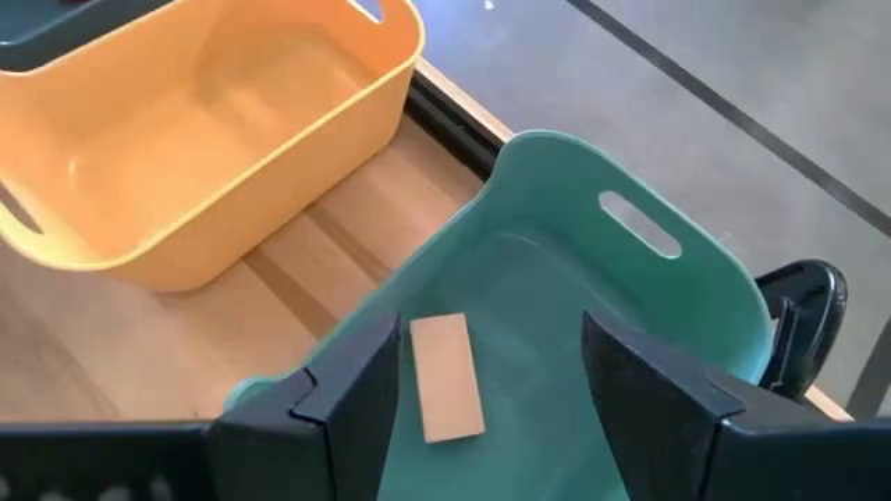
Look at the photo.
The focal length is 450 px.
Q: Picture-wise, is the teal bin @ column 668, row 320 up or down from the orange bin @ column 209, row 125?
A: Down.
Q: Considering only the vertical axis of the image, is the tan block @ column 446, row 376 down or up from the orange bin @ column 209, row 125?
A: Down.
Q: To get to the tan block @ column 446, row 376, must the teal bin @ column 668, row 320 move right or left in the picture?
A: Left.
